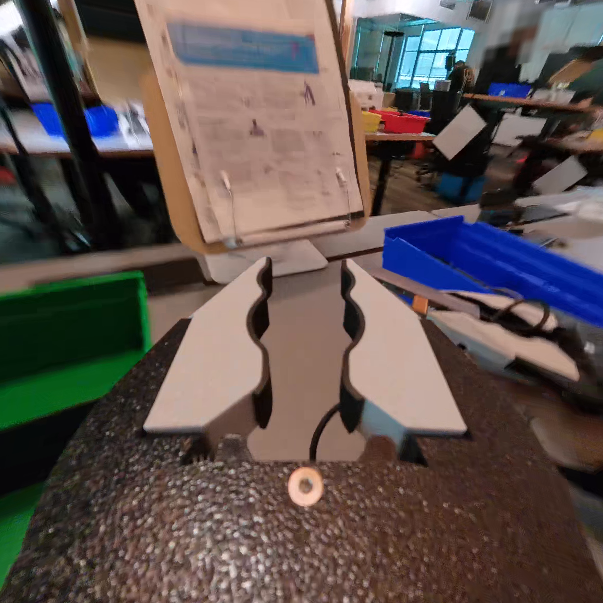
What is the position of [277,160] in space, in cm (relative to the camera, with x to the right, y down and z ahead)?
(-3.5, -21.5, 42.3)

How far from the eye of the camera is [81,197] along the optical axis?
5.306 ft

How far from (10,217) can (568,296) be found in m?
3.151

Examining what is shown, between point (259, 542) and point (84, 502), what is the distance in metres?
0.034

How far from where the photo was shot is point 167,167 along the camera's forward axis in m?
0.360

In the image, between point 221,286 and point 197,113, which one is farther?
point 221,286

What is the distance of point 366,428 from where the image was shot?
0.073 m

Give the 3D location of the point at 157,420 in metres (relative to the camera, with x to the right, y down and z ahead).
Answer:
(-0.032, 0.027, 0.066)

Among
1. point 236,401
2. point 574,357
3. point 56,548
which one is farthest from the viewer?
point 574,357

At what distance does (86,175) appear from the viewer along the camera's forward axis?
2.087 ft

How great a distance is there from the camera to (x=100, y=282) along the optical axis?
0.315 m

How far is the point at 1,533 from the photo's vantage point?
226mm

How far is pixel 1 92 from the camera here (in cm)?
198.4

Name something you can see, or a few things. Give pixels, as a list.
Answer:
- black cable [321,425]

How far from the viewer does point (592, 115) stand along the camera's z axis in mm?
3113

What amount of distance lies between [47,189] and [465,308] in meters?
3.544

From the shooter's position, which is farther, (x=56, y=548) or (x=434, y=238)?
(x=434, y=238)

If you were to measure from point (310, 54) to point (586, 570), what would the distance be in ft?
1.866
